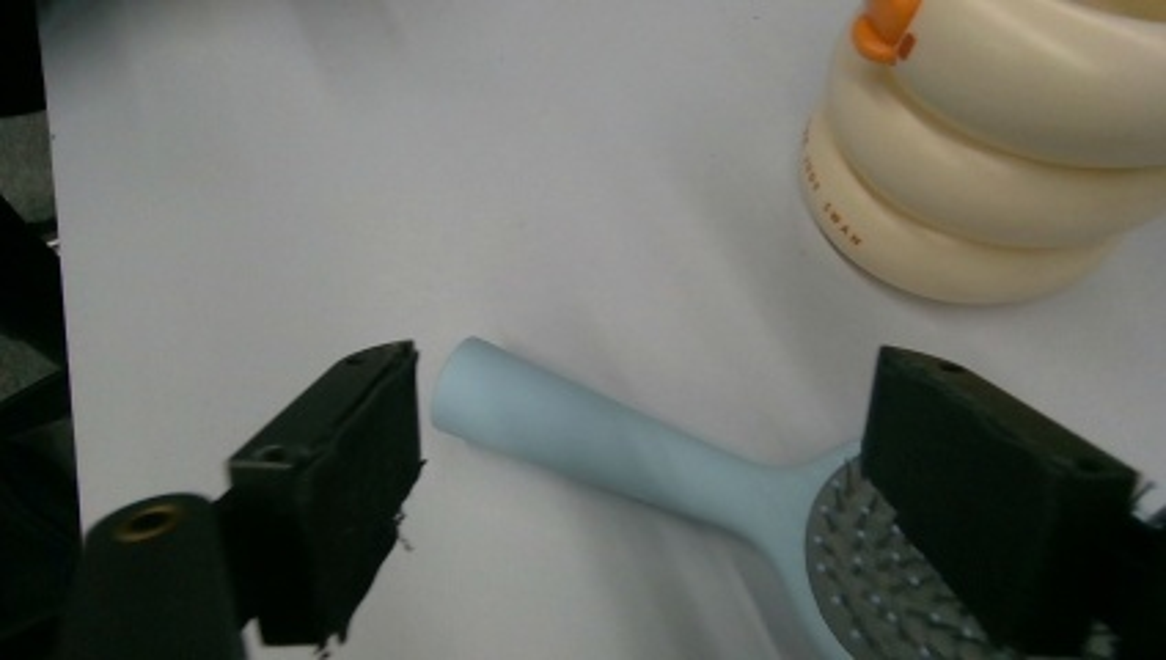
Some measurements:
- Is the brush handle at column 507, row 405 more than 5.5 centimetres wide, edge to edge? Yes or no?
- No.
- What is the longest dimension of the brush handle at column 507, row 405? Report lengths in cm. No need to be exact. Write numbers in words.
- Ten centimetres.
- How far away does the hairbrush at column 881, row 609 sit from the point where this was shot? Report lengths in cm. No need to be exact. Write numbers in words.
- Fourteen centimetres.
